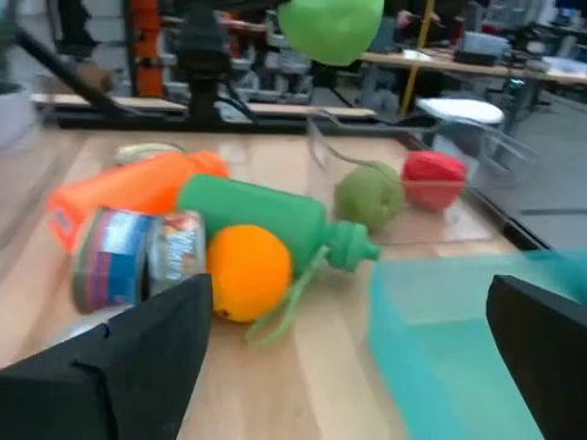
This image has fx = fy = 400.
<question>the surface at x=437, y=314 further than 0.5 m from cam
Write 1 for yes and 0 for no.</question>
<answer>0</answer>
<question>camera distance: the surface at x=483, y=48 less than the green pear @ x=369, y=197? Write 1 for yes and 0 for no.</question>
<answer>0</answer>
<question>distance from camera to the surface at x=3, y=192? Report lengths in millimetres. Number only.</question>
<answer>457</answer>
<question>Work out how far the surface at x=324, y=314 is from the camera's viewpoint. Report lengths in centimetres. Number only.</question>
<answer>34.4</answer>
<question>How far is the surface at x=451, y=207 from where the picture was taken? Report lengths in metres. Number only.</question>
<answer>0.441</answer>
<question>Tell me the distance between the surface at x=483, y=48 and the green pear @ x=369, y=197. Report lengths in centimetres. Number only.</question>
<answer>250.6</answer>
